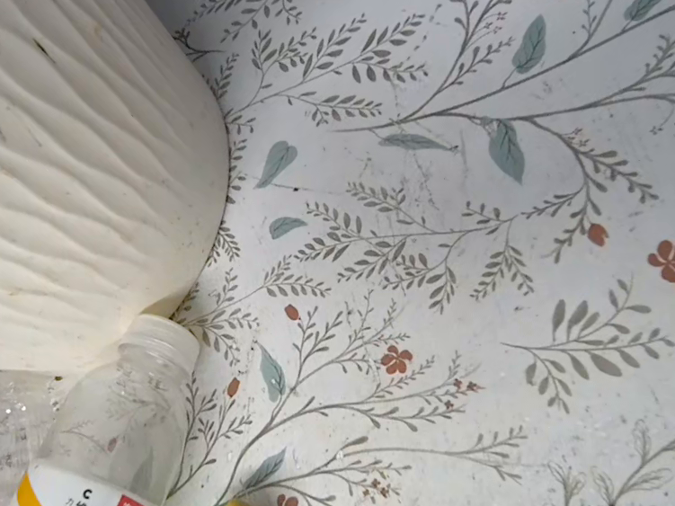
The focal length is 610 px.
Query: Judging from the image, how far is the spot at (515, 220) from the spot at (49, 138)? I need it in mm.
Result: 210 millimetres
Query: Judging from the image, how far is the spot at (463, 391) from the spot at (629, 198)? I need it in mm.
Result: 112 millimetres
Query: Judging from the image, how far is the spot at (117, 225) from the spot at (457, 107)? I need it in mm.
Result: 183 millimetres
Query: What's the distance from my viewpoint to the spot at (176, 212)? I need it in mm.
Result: 318 millimetres
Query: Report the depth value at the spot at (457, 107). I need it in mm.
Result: 328 millimetres
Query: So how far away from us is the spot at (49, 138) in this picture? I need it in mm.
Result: 236 millimetres
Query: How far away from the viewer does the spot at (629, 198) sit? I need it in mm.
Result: 283 millimetres
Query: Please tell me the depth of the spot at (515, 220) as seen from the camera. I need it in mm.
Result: 299 millimetres
